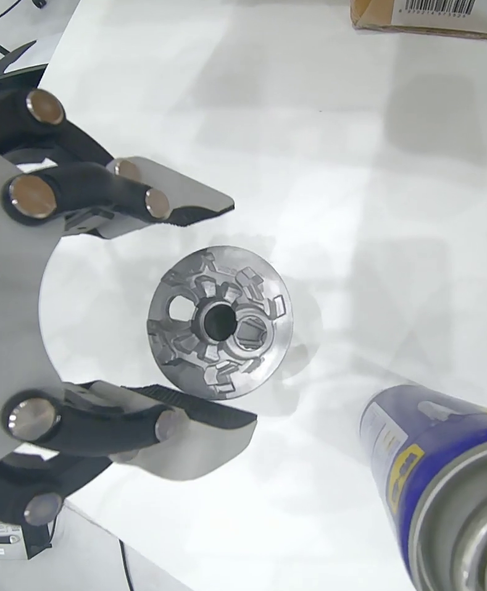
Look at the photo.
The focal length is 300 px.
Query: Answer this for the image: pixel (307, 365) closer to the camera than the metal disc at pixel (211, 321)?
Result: no
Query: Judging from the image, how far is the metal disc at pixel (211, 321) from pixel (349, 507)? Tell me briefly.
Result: Roughly 11.9 cm in a straight line.
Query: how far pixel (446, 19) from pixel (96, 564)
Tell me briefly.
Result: Around 123.0 cm, point to point.
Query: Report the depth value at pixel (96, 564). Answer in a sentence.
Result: It's roughly 77.7 cm from the lens.
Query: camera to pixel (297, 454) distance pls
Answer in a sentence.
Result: Its depth is about 14.9 cm.
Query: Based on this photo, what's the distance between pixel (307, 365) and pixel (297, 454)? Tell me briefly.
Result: Straight line: 4.7 cm.
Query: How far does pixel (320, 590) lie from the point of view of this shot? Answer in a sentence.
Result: I'd estimate 13.3 cm.
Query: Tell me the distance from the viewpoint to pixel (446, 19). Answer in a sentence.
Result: It's roughly 15.3 cm from the lens.
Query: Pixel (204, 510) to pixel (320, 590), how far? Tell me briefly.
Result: roughly 7.2 cm
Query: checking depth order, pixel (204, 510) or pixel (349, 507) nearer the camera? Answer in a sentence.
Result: Pixel (349, 507) is closer.
